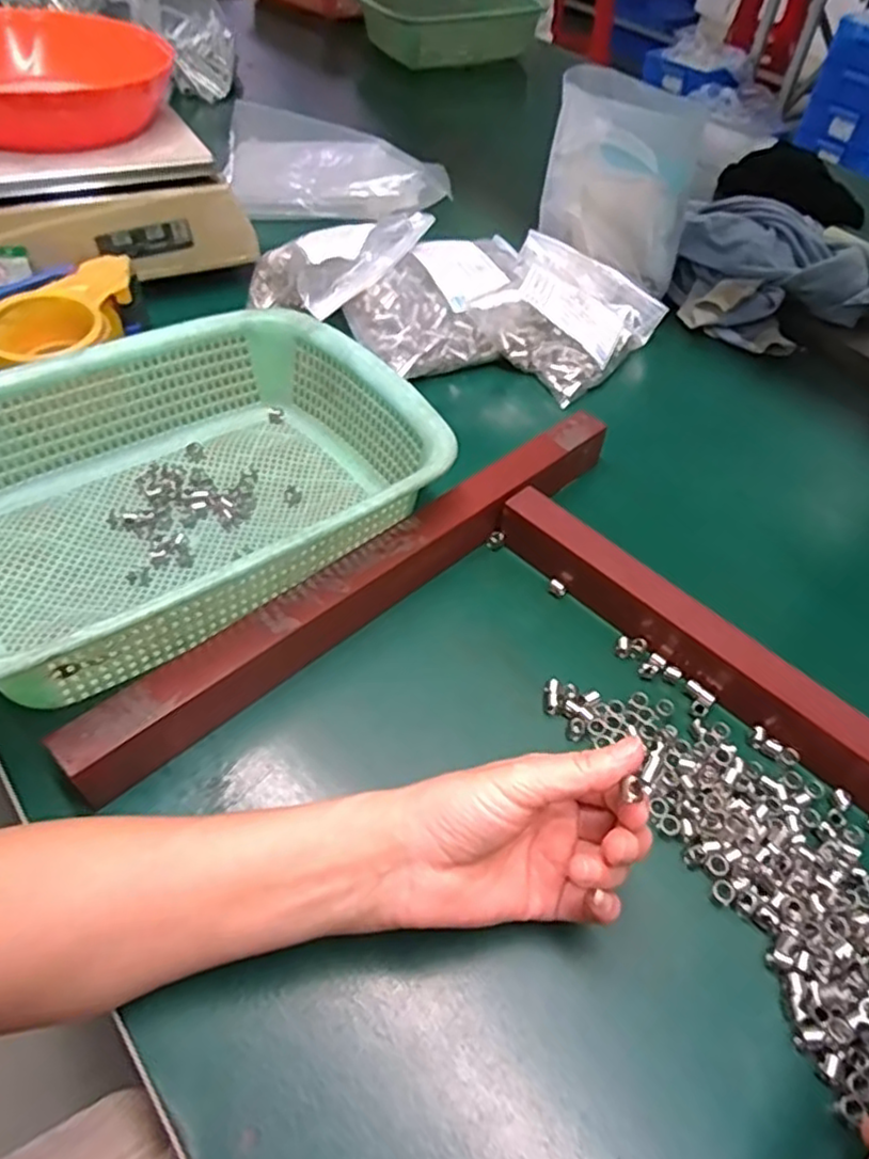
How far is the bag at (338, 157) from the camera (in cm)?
78.1
